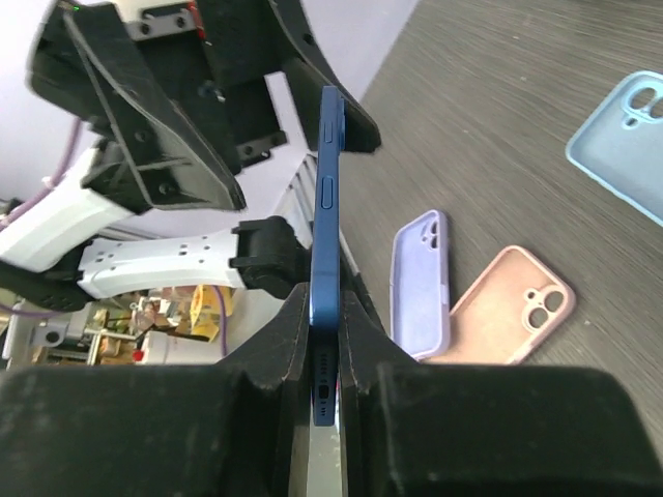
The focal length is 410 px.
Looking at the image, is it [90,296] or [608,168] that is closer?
[608,168]

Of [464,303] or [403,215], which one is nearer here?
[464,303]

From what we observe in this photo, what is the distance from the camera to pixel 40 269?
450mm

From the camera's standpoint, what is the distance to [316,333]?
4.14 inches

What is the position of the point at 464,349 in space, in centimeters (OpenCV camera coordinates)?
(11.7, 9.0, 35.8)

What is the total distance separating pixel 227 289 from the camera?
946 mm

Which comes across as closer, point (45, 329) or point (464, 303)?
point (464, 303)

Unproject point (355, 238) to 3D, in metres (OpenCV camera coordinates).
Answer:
(0.032, -0.013, 0.566)

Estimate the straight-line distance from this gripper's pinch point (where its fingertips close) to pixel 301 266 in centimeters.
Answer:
37.1

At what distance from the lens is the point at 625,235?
274mm

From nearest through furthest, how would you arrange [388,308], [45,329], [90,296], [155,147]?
1. [155,147]
2. [388,308]
3. [90,296]
4. [45,329]

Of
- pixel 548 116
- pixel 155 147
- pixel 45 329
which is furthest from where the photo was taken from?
pixel 45 329

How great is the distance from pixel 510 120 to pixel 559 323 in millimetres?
199

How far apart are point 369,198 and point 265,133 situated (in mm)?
309

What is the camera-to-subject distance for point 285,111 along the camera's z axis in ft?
2.38

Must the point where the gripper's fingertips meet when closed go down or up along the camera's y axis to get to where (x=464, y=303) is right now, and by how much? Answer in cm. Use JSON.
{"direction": "down", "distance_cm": 3.2}

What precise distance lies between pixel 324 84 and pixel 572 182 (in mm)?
218

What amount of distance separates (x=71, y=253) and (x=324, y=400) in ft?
1.56

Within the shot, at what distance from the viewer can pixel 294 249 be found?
513 mm

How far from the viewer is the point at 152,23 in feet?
0.71

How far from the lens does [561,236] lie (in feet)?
1.02

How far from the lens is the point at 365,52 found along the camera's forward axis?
67.9 cm

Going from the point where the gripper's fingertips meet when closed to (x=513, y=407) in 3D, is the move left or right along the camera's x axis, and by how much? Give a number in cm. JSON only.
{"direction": "right", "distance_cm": 1.7}

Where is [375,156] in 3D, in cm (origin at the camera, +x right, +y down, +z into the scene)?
(6.0, -13.0, 57.8)

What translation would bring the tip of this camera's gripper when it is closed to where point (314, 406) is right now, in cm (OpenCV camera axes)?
(-0.3, 3.0, -2.7)

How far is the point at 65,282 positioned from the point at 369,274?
0.36 meters

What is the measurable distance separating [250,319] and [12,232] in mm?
466
